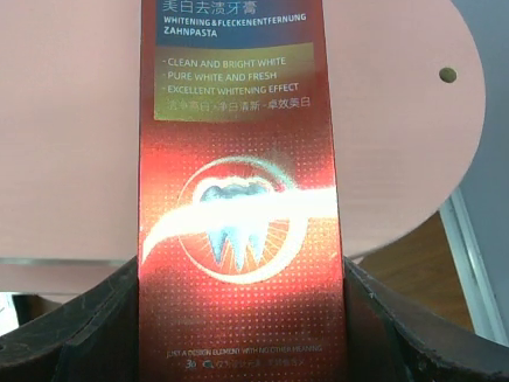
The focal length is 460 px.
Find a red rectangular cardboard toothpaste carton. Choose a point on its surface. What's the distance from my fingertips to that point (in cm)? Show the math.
Where the fingertips would meet: pixel (244, 261), depth ≈ 14.9 cm
Red rectangular cardboard toothpaste carton: pixel (243, 318), depth ≈ 11.6 cm
Forward = object depth - fingertip depth = 11.6 - 14.9 = -3.3 cm
Right of the fingertips ≈ 0.0 cm
Down from the fingertips ≈ 1.1 cm
Straight-line distance = sqrt(forward^2 + right^2 + down^2) = sqrt((-3.3)^2 + 0.0^2 + 1.1^2) = 3.5 cm
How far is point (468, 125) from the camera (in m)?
0.207
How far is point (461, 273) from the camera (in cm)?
55.8
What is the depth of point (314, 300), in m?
0.118
